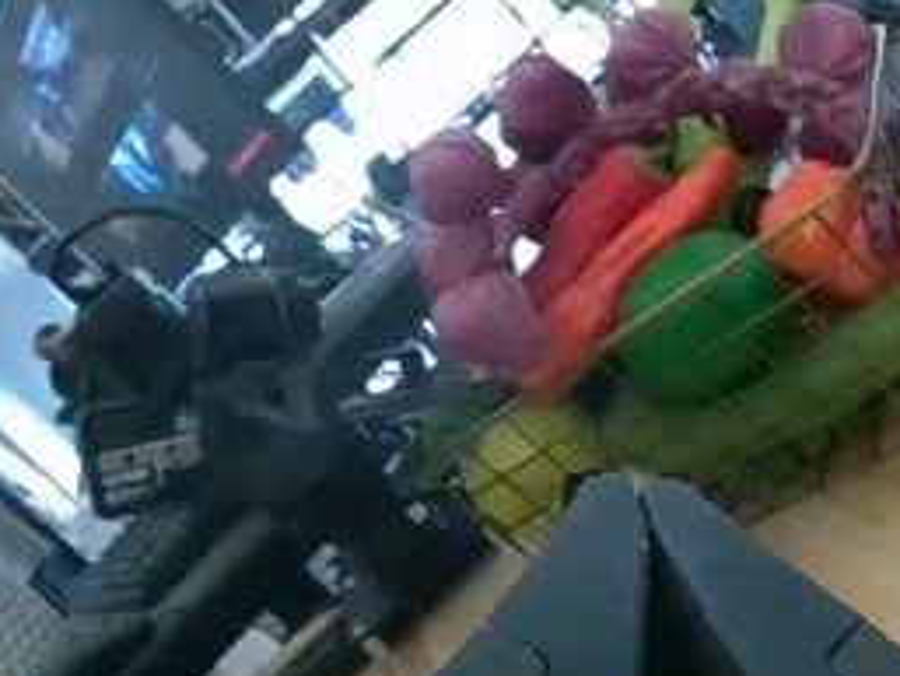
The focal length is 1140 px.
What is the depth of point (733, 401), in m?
0.498
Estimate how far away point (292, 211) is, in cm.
118.7
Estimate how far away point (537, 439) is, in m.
0.544
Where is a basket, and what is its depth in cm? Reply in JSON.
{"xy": [873, 366], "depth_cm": 47.7}
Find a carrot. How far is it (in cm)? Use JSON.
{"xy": [576, 320], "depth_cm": 52.9}
